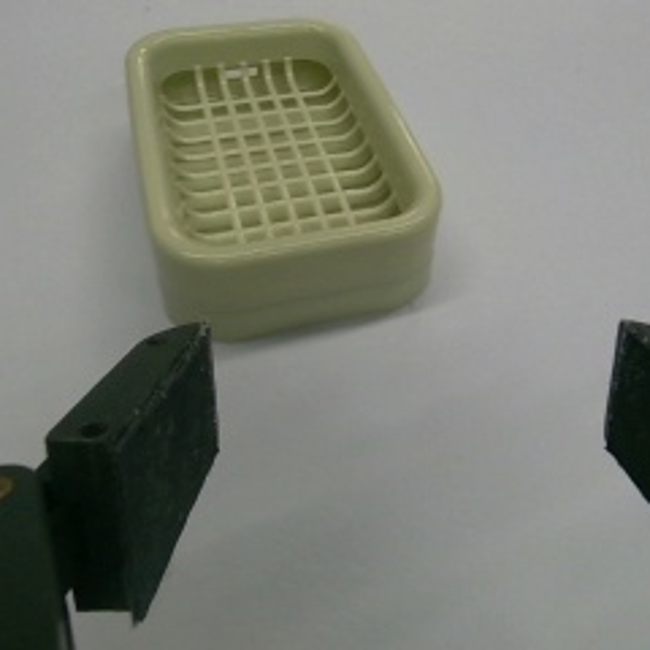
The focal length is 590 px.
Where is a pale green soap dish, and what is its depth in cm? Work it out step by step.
Location: (291, 182)
Opposite edges: (144, 197), (412, 143)
Apparent span = sqrt((412 - 144)^2 + (197 - 143)^2) = 273 px
Actual span ≈ 8.3 cm
Distance from the camera = focal length * actual span / apparent span = 590 * 8.3 / 273 = 17.9 cm
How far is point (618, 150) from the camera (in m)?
0.244
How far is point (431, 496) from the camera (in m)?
0.152
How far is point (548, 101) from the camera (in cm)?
26.3
